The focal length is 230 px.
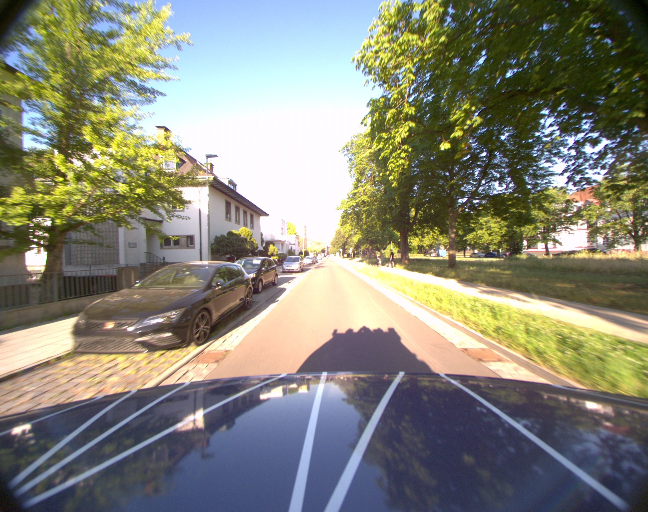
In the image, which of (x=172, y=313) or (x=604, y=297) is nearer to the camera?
(x=172, y=313)

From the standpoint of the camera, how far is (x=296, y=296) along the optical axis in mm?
9279

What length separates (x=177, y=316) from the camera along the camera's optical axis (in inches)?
141

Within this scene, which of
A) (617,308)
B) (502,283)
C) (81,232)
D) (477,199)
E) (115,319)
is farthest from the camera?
(477,199)

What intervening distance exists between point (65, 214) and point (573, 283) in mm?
19691

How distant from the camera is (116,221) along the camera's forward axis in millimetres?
7116

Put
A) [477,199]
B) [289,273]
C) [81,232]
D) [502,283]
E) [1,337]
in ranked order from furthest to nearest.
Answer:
[289,273]
[477,199]
[502,283]
[81,232]
[1,337]

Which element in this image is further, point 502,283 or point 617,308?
point 502,283

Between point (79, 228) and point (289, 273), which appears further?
point (289, 273)

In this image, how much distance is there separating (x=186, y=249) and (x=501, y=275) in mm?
22841

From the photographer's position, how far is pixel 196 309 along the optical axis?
4014 millimetres

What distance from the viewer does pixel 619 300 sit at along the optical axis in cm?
638

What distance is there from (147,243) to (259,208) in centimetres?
1324

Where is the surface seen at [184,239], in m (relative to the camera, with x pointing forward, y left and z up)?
(18.64, 11.54, 1.53)

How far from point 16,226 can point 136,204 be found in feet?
9.06

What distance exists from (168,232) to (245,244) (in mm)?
6279

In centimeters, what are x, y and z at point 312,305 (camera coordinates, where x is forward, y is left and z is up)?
(764, 42, -156)

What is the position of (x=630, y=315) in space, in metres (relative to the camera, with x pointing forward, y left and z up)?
(5.40, -7.25, -1.36)

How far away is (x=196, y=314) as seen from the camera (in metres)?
3.98

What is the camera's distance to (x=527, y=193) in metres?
12.2

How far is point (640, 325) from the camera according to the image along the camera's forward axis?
494 centimetres

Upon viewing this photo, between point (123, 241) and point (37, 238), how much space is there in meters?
12.0

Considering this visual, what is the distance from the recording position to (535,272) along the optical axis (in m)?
13.2
